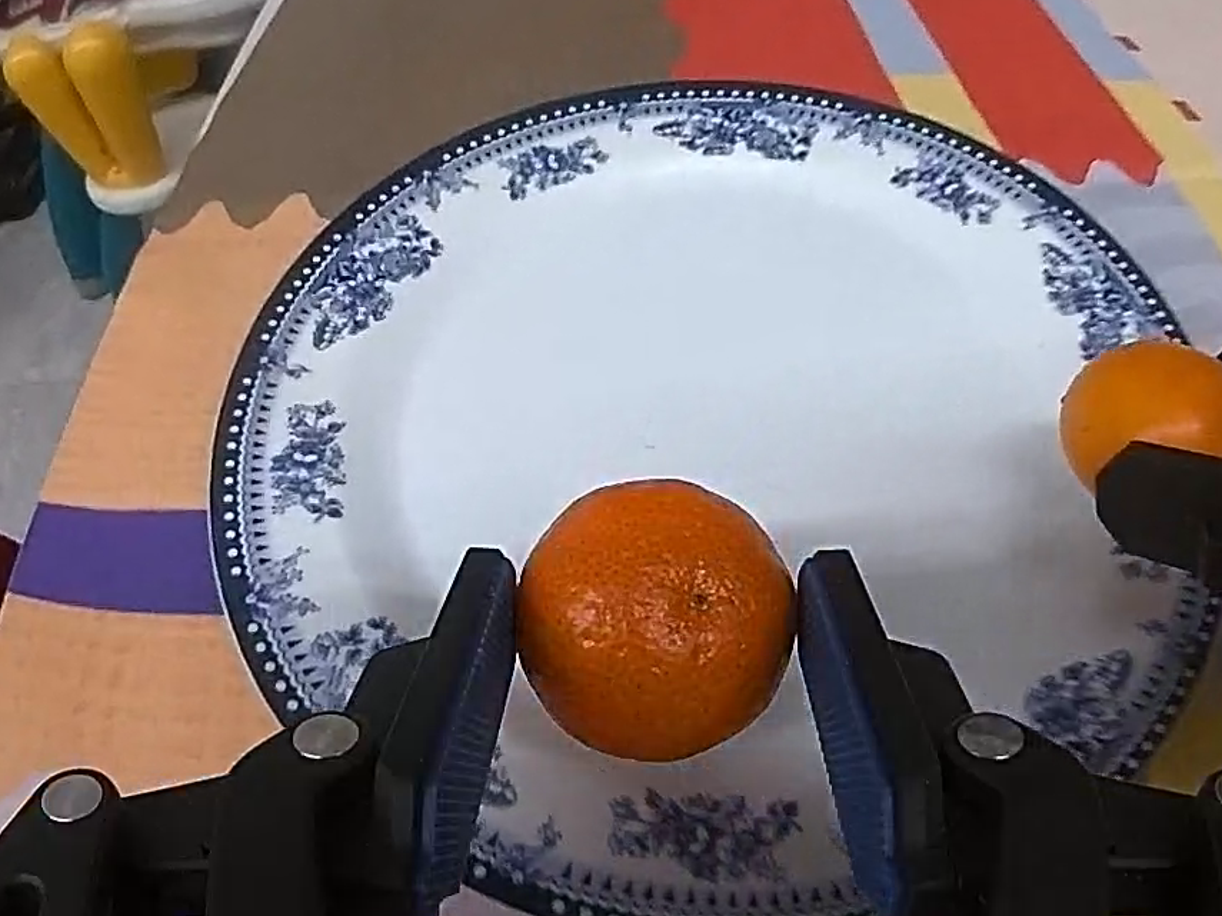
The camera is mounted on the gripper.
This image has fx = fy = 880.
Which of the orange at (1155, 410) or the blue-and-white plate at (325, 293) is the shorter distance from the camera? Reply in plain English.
Of the blue-and-white plate at (325, 293) and the orange at (1155, 410), the one nearer the lens is the orange.
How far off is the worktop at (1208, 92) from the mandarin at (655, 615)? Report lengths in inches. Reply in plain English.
The 3D distance between the mandarin at (655, 615) and the worktop at (1208, 92) comes to 12.3 inches.
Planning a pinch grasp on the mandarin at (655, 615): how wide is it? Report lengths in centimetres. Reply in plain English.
The mandarin at (655, 615) is approximately 3.6 centimetres in width.
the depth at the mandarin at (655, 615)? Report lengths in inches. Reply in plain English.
The camera sees the mandarin at (655, 615) at a depth of 4.1 inches.
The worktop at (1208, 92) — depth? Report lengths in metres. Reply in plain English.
The estimated depth of the worktop at (1208, 92) from the camera is 0.284 metres.
